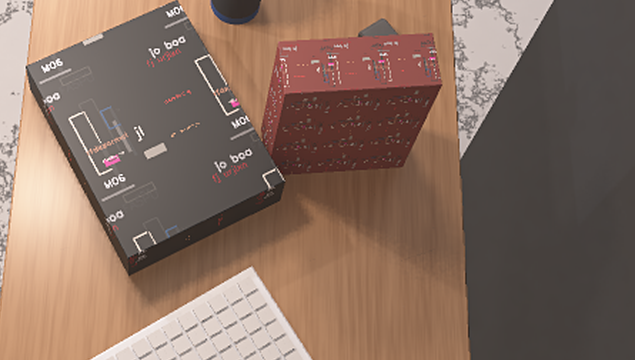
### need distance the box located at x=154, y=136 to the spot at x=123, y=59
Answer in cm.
About 10cm.

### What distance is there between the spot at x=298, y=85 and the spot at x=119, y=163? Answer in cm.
Around 24cm.

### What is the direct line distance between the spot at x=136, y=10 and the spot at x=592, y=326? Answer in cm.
It comes to 66cm.

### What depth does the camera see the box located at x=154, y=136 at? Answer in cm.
Roughly 135cm.

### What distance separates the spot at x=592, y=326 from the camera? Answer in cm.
Somewhere near 148cm.

